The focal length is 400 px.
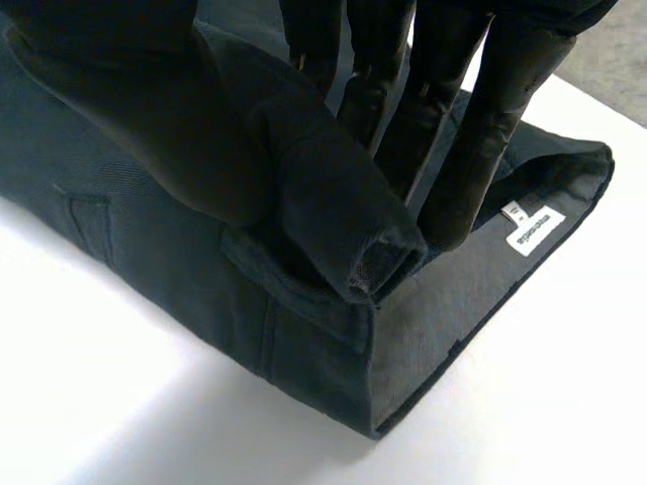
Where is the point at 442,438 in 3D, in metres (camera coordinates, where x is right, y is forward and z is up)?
(0.050, 0.163, -0.082)

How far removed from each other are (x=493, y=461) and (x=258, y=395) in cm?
10.1

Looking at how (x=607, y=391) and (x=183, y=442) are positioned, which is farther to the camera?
(x=607, y=391)

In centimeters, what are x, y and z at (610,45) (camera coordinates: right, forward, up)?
(42.1, 57.3, 28.1)

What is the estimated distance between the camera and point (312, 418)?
0.155 metres

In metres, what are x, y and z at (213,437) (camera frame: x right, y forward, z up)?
(-0.038, 0.143, -0.072)

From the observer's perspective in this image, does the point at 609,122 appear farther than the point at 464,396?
Yes

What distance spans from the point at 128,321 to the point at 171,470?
5.8 cm

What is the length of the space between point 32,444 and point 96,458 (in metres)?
0.021

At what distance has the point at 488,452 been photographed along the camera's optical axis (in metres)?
0.164

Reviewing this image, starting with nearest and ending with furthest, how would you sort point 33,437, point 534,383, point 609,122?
point 33,437
point 534,383
point 609,122

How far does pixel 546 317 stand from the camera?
0.725 ft

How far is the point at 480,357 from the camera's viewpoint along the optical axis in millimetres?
194

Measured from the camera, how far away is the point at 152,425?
5.57 inches

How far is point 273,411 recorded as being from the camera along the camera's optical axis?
0.153m

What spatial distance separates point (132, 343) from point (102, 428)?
0.103 feet

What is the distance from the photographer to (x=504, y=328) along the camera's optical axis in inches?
8.19

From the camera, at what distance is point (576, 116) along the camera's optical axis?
1.793 ft

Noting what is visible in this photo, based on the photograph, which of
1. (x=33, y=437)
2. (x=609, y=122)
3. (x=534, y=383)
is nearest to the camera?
(x=33, y=437)

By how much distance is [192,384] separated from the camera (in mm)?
152

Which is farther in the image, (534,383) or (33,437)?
(534,383)

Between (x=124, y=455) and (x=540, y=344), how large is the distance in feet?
0.649

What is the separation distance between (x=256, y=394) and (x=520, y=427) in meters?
0.118
